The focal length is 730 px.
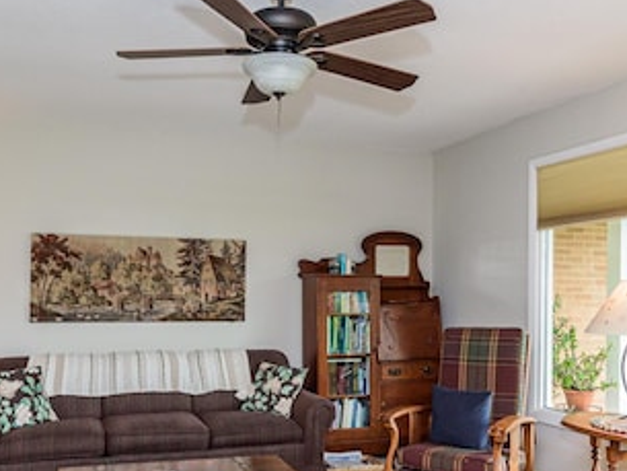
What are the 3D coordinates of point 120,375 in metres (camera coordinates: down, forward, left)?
(0.98, 4.97, 1.35)

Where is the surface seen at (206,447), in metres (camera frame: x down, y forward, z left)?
(1.31, 4.40, 0.66)

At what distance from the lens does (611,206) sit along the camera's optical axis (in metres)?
4.38

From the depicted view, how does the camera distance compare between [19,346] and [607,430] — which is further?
[19,346]

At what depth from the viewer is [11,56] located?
3787 mm

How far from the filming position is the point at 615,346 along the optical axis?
462 centimetres

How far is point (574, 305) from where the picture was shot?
493 centimetres

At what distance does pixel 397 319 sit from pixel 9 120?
126 inches

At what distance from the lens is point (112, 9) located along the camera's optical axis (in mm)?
3182

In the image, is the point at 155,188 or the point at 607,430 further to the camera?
the point at 155,188

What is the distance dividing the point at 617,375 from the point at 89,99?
12.3 feet

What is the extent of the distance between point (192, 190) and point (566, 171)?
8.75 feet

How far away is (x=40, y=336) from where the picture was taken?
5086mm

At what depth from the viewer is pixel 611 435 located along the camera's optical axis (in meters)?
3.35

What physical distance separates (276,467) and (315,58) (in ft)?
6.86

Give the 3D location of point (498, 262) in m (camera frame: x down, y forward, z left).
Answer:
(0.20, 5.35, -1.34)

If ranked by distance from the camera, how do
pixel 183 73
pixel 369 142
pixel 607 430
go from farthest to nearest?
pixel 369 142
pixel 183 73
pixel 607 430

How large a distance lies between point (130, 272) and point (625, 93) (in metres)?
3.47

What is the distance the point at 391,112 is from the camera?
4910 mm

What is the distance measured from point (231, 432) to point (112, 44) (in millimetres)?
2401

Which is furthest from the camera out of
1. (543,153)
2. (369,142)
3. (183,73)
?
(369,142)

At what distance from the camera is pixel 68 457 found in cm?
408

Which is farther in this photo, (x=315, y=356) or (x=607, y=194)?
(x=315, y=356)
